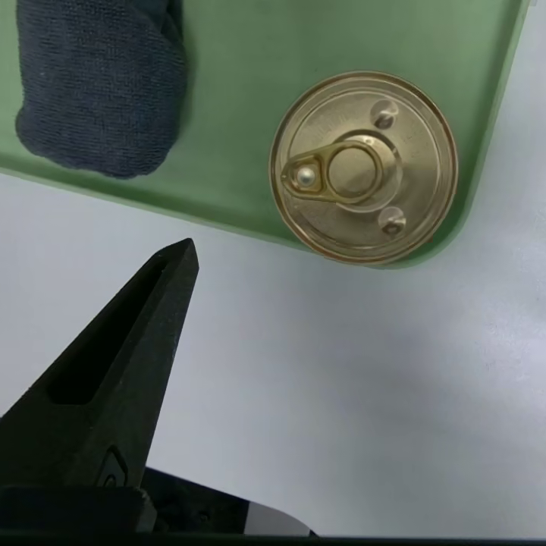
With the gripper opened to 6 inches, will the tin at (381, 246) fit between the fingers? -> Yes
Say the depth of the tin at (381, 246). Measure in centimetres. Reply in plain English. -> The tin at (381, 246) is at a depth of 18.2 centimetres.
